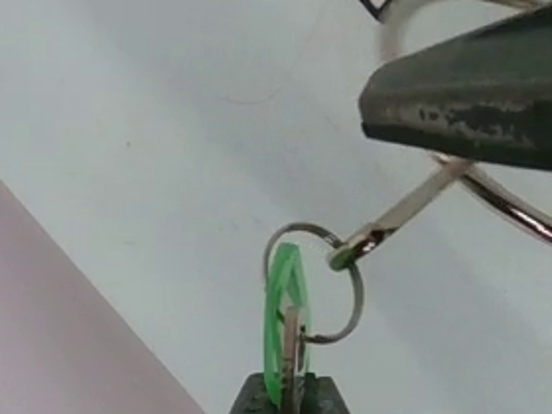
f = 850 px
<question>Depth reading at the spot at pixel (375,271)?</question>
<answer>18.7 in</answer>
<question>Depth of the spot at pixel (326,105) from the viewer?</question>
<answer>17.7 in</answer>
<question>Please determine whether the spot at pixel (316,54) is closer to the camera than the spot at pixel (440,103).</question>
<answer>no</answer>
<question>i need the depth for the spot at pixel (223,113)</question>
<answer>19.5 in</answer>
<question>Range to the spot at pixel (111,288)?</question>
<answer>25.2 in</answer>
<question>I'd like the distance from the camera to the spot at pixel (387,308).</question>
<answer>18.9 in</answer>
